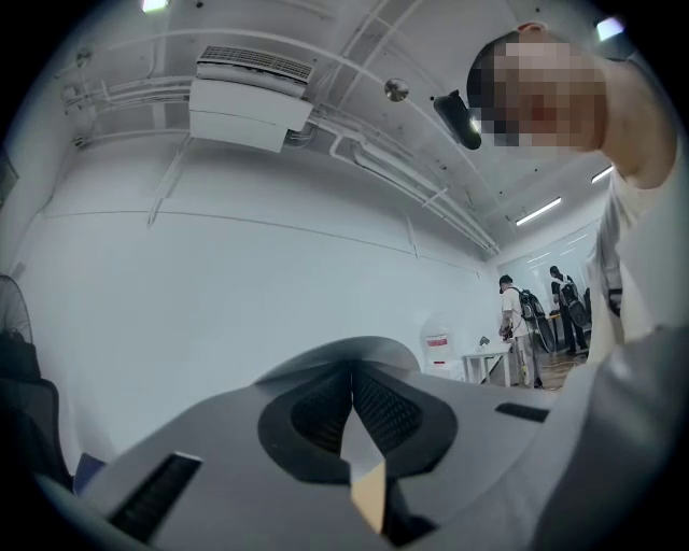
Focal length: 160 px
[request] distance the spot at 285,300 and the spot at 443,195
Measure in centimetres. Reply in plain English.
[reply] The direct distance between the spot at 285,300 and the spot at 443,195 works out to 219 cm.
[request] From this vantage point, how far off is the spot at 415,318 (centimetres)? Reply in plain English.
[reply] In this image, the depth of the spot at 415,318 is roughly 159 cm.
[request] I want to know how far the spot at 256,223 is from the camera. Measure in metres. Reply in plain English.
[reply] The range from the camera to the spot at 256,223 is 1.12 m.
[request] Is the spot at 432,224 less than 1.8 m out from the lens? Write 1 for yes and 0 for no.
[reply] 0
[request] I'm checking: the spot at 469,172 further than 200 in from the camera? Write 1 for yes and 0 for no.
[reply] 0
